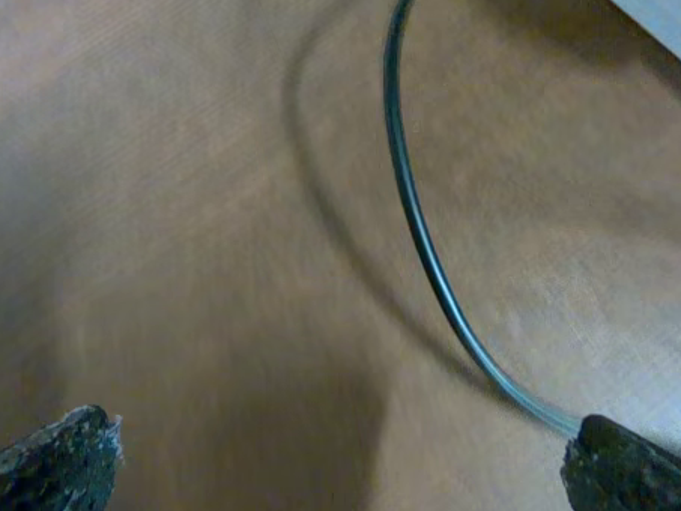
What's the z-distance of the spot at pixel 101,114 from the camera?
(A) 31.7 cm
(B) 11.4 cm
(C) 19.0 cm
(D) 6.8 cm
C
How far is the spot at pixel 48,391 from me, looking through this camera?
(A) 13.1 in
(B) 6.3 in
B
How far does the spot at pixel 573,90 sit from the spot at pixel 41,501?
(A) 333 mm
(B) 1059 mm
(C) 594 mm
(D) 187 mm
D
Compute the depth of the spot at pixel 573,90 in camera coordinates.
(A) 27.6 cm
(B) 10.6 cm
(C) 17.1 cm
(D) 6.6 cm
C
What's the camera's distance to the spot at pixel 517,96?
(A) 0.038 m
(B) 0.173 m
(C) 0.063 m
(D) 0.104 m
B
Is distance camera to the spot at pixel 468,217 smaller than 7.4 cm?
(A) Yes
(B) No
B
